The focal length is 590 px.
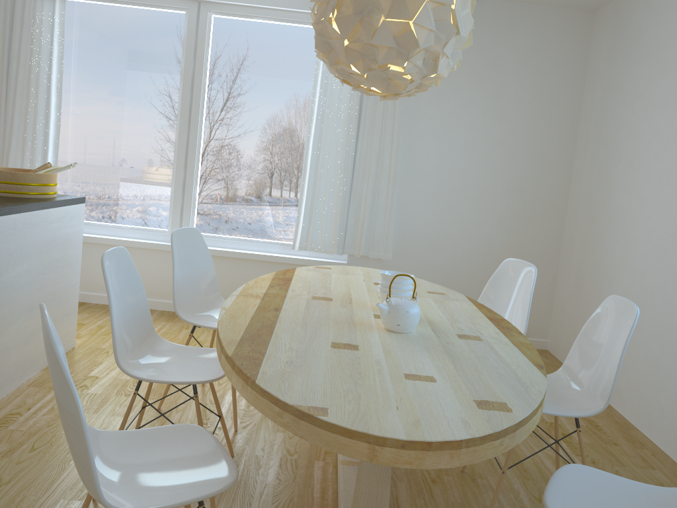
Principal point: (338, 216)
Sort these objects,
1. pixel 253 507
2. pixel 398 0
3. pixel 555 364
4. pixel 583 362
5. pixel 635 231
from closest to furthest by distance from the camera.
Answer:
pixel 398 0, pixel 253 507, pixel 583 362, pixel 635 231, pixel 555 364

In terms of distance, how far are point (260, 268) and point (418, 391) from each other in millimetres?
3219

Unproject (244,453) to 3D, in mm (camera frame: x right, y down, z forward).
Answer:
(-418, 1048, 2595)

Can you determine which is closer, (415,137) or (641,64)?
(641,64)

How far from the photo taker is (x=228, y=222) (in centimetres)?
475

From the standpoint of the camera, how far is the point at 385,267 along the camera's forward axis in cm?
470

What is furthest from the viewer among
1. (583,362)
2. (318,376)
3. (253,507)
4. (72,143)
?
(72,143)

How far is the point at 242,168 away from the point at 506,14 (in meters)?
2.39

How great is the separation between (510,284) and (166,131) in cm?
293

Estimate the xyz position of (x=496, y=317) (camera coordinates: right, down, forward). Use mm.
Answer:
(689, 438, 2544)

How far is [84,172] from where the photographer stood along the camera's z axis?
471cm

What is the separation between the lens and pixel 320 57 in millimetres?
2339

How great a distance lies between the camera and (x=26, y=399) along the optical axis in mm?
2885

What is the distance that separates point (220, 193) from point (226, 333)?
9.64 ft

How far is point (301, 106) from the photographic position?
4675 mm

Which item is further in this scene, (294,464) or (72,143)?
(72,143)

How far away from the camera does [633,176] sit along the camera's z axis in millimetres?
3698

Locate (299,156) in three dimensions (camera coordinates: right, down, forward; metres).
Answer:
(-0.31, -0.49, 4.71)

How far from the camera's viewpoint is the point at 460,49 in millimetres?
2196

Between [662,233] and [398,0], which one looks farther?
[662,233]

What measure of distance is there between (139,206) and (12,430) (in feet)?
7.86

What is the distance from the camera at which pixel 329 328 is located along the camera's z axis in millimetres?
2103

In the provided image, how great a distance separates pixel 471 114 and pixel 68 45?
323 cm
